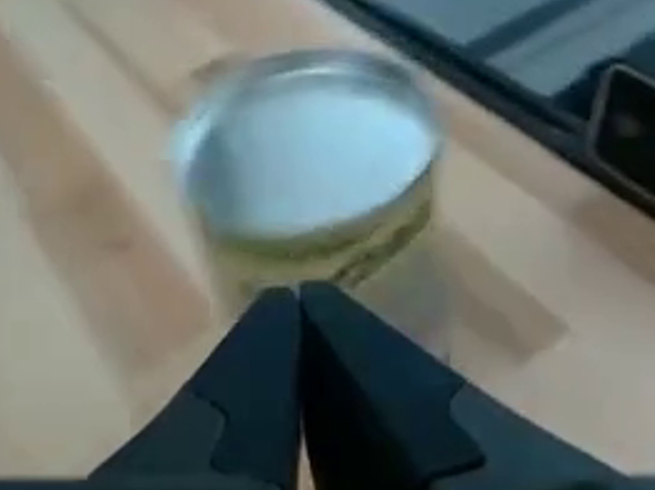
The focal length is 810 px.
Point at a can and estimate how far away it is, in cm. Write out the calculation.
Position in the image: (306, 143)
Edges: (190, 209), (432, 201)
Apparent size = sqrt((432 - 190)**2 + (209 - 201)**2) = 242 px
Physical size ~ 5.7 cm
Distance from the camera = focal length * physical size / apparent size = 810 * 5.7 / 242 = 19.1 cm
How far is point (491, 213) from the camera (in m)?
0.295
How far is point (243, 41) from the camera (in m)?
0.406
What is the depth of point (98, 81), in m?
0.407
